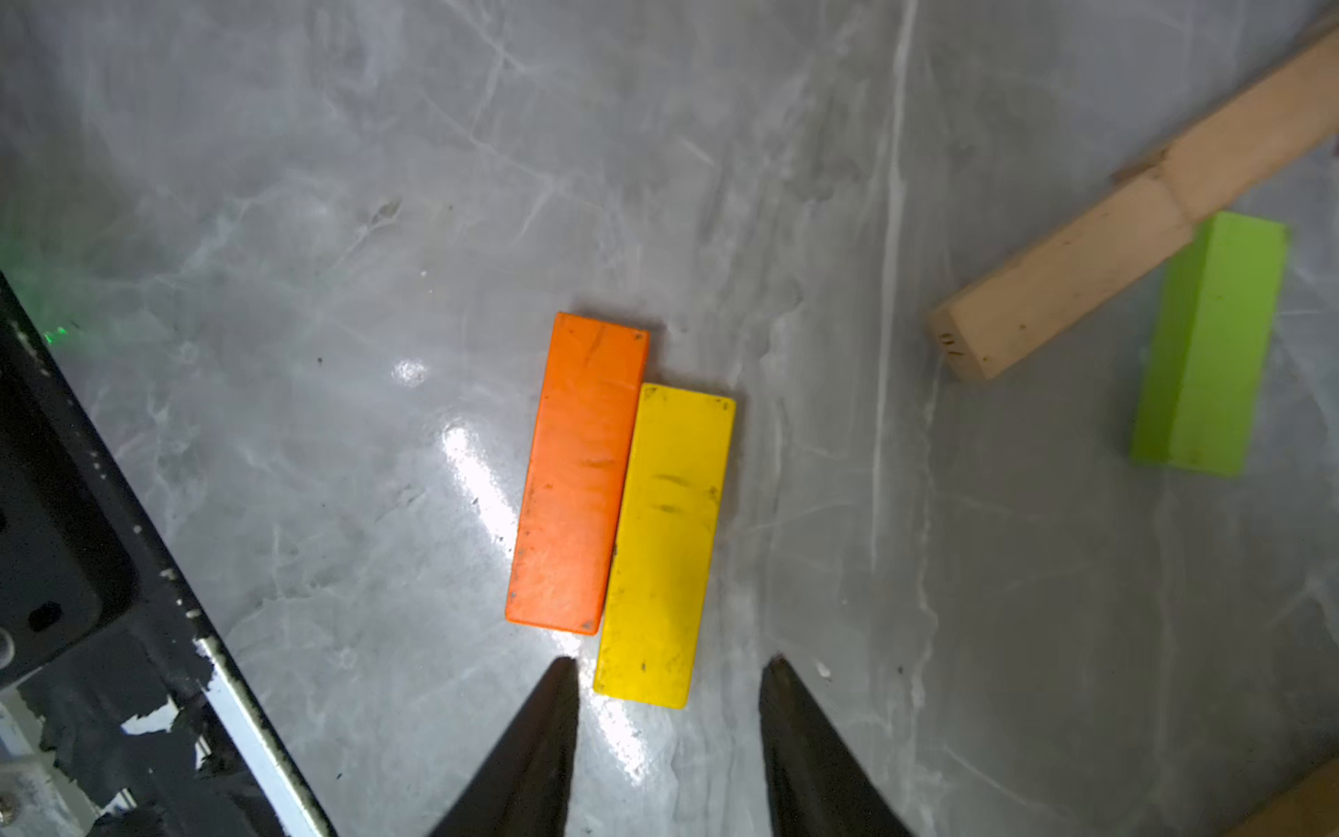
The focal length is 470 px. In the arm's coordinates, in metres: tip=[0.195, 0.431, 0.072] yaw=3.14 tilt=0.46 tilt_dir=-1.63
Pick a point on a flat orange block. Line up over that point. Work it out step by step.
Flat orange block: pixel (579, 471)
Going straight down, the gripper lands at: (664, 596)
Offset right in the picture ~ -0.026 m
Offset up in the picture ~ 0.035 m
Picture right, in the arm's axes = (cos(yaw), sin(yaw)) = (cos(3.14), sin(3.14)) = (-1.000, 0.002)
Picture up, in the arm's axes = (-sin(yaw), cos(yaw)) = (-0.002, -1.000)
Move = offset right * picture right + offset up * picture up = -0.026 * (-1.000, 0.002) + 0.035 * (-0.002, -1.000) = (0.026, -0.035) m
Goal = tip + move = (0.195, 0.431) + (0.026, -0.035) = (0.221, 0.396) m
Length of the move = sqrt(0.026**2 + (-0.035)**2) = 0.044 m
Lined up already (within 0.02 m)? 0.044 >= 0.02, so no
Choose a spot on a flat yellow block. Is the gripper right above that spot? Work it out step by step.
Flat yellow block: pixel (667, 536)
Going straight down, the gripper lands at: (664, 596)
Offset right in the picture ~ 0.001 m
Offset up in the picture ~ 0.017 m
Picture right, in the arm's axes = (cos(yaw), sin(yaw)) = (cos(3.14), sin(3.14)) = (-1.000, 0.002)
Picture up, in the arm's axes = (-sin(yaw), cos(yaw)) = (-0.002, -1.000)
Move = offset right * picture right + offset up * picture up = 0.001 * (-1.000, 0.002) + 0.017 * (-0.002, -1.000) = (-0.001, -0.017) m
Goal = tip + move = (0.195, 0.431) + (-0.001, -0.017) = (0.194, 0.414) m
Length of the move = sqrt((-0.001)**2 + (-0.017)**2) = 0.017 m
Lined up (within 0.02 m)? 0.017 < 0.02, so yes
